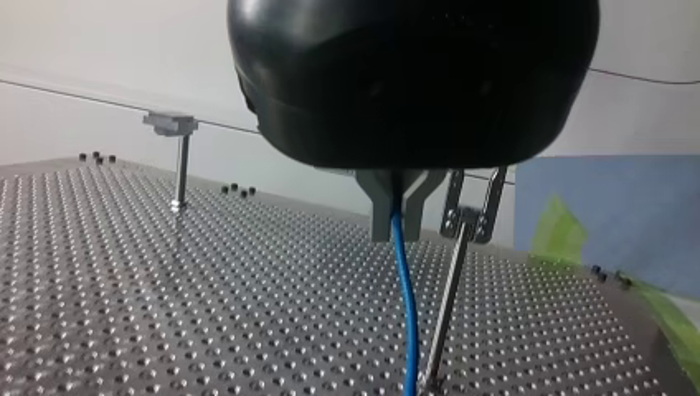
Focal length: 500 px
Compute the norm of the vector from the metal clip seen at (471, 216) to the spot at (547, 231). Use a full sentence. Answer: The straight-line distance between the metal clip seen at (471, 216) and the spot at (547, 231) is 44.6 cm.
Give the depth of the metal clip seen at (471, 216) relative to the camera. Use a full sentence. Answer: From the viewpoint of this photo, the metal clip seen at (471, 216) is 30.4 cm away.
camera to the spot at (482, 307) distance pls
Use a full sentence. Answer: The z-distance from the camera to the spot at (482, 307) is 47.7 cm.
